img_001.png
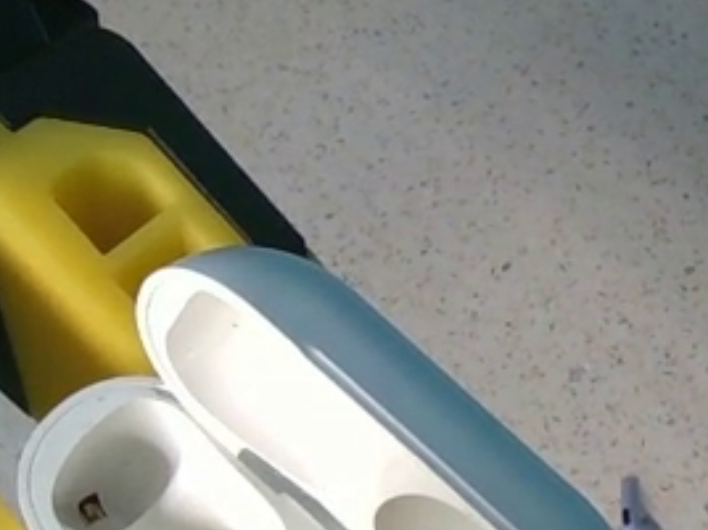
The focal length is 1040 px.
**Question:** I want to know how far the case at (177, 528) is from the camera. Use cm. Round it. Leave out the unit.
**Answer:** 11

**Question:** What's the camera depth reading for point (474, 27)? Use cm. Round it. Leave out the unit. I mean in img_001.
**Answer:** 55

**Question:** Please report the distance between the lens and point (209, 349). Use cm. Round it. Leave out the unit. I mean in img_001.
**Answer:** 10

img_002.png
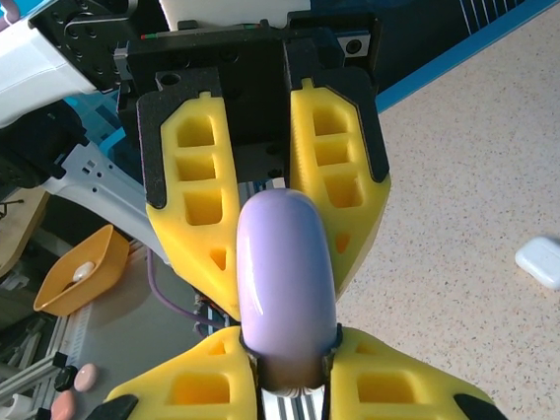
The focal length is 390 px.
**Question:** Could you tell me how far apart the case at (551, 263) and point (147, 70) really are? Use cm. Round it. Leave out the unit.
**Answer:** 43

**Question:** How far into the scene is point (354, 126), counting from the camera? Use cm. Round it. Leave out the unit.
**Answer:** 12

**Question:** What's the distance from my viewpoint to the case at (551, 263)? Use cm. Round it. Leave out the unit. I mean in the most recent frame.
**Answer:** 39

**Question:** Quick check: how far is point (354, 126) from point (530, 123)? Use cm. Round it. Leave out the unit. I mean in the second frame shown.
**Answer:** 54

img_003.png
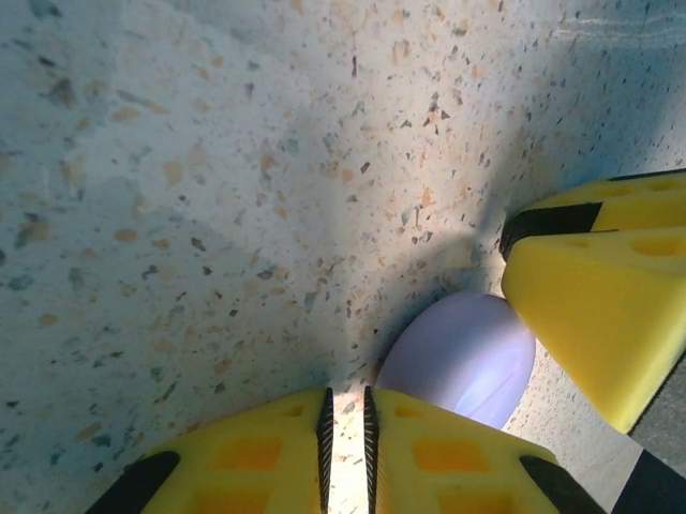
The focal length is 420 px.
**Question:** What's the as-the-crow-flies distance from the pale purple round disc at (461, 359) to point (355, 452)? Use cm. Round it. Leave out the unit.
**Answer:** 4

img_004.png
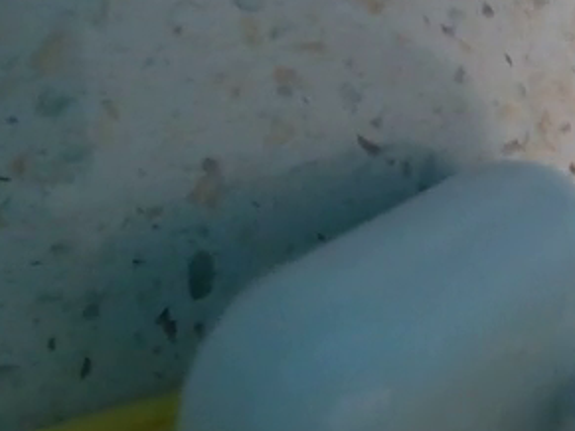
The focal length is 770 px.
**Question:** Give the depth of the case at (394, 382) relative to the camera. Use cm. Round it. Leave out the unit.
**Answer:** 6

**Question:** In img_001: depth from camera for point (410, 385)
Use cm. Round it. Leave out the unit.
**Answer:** 10

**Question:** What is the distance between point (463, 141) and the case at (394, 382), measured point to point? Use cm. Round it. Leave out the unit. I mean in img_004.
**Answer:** 5

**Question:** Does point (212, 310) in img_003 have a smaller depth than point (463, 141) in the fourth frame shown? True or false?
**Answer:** true

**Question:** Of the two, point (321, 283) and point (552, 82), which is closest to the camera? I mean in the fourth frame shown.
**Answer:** point (321, 283)

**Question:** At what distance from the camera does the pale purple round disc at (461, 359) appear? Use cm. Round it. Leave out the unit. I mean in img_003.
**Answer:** 9

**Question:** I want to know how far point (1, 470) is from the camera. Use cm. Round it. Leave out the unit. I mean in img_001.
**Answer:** 51

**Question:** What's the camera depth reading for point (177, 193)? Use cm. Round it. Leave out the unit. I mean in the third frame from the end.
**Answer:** 11

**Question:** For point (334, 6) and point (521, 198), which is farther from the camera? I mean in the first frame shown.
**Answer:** point (334, 6)

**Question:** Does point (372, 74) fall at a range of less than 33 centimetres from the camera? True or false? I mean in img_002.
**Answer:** true

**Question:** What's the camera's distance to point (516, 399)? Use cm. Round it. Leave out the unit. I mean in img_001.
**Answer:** 46

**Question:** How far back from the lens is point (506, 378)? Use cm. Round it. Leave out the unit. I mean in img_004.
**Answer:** 8

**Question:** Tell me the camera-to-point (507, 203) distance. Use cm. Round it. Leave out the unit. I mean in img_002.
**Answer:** 48

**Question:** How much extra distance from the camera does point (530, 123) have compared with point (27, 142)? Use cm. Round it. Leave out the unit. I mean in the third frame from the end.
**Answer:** 14

